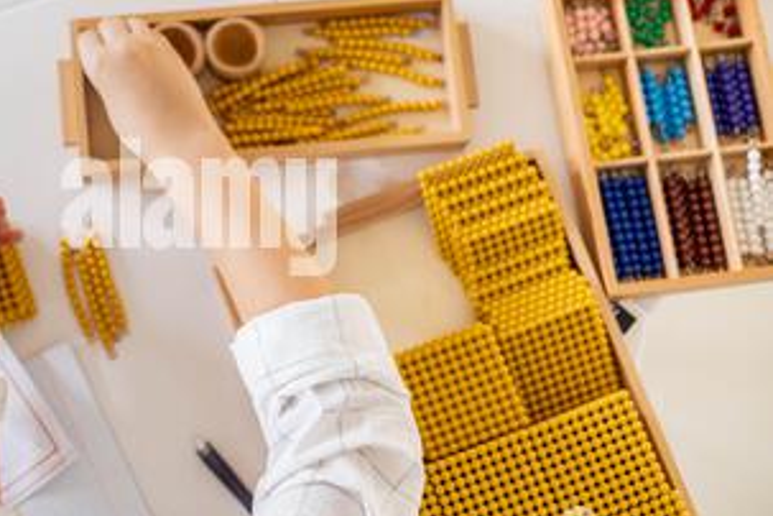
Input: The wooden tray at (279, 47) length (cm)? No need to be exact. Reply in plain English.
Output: The object referred to as the wooden tray at (279, 47) is roughly 25 centimeters long.
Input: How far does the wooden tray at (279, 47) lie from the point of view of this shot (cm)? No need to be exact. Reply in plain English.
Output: The distance from the camera to the wooden tray at (279, 47) is 99 centimeters.
